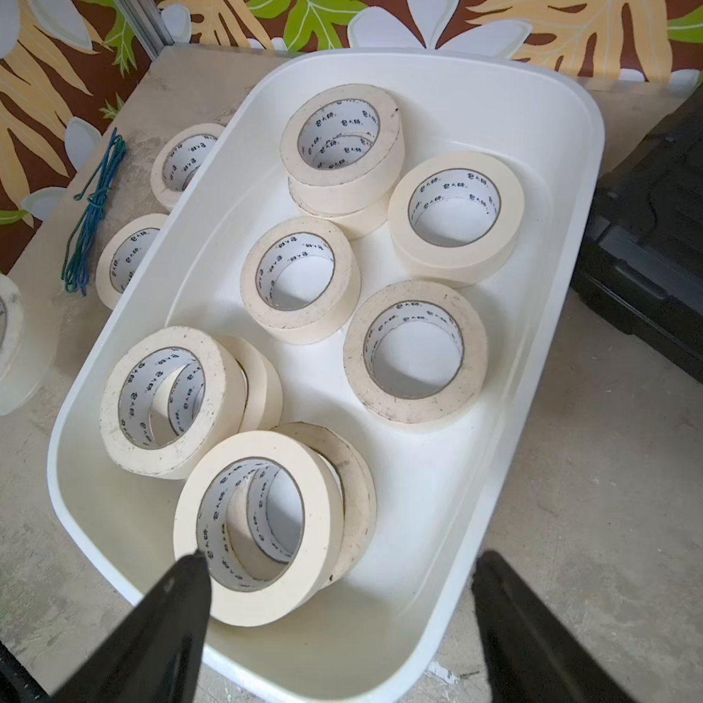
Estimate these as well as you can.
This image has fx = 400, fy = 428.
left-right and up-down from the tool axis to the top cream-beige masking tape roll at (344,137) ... 0.006 metres right, 0.089 metres up
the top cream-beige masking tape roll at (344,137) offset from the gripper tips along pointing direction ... 0.406 metres
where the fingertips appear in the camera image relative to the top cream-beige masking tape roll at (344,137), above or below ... below
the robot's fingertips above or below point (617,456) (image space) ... below
